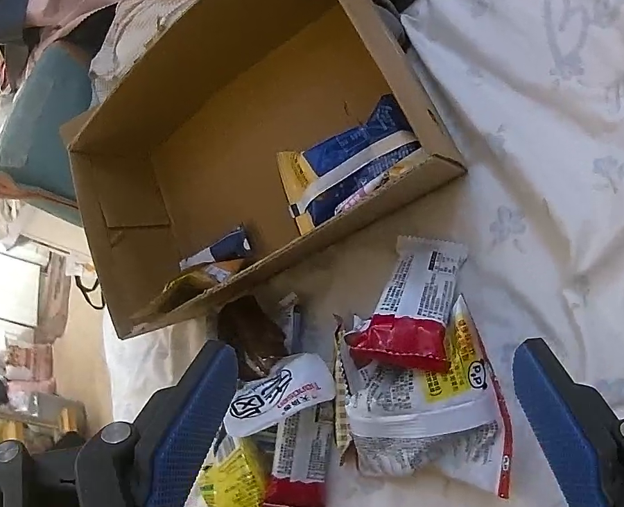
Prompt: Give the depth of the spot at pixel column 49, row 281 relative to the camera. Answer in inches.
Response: Close to 96.1 inches.

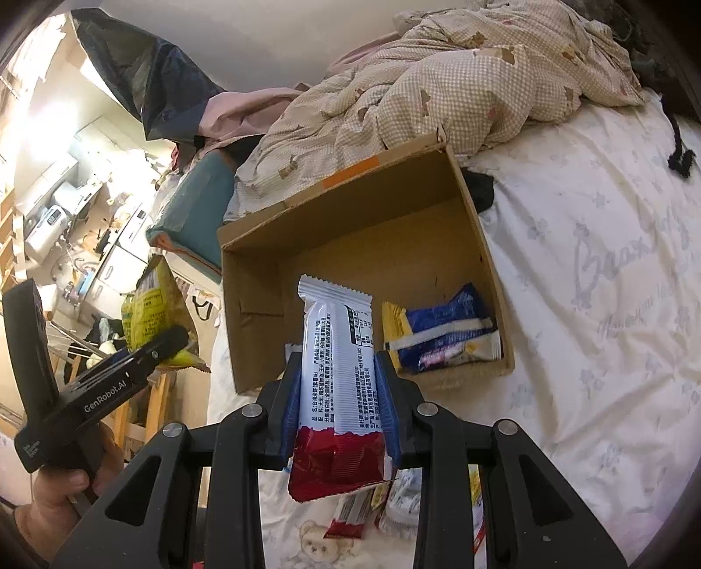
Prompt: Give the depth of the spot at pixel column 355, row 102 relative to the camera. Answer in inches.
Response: Close to 20.0 inches.

